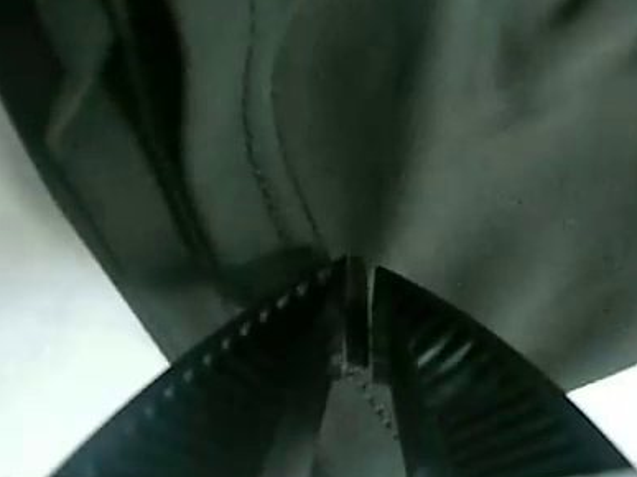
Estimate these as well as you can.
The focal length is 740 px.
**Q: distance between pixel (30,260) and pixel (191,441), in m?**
Roughly 0.041 m in a straight line.

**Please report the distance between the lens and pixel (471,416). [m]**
Looks like 0.093 m.

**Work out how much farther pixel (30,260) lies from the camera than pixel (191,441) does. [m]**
Around 0.023 m deeper.

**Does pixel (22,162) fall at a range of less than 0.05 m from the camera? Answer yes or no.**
no

